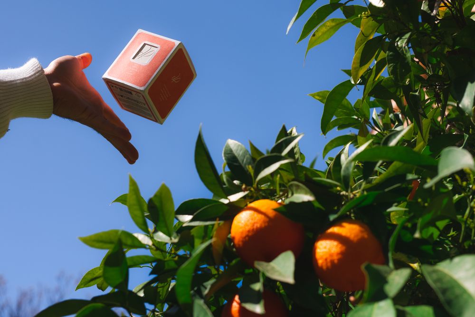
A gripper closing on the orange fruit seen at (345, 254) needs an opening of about 7.6 centimetres.
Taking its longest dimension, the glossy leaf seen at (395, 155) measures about 8.5 centimetres.
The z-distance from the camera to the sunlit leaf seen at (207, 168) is 82.0 centimetres.
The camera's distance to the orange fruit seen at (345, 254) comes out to 74.3 centimetres.
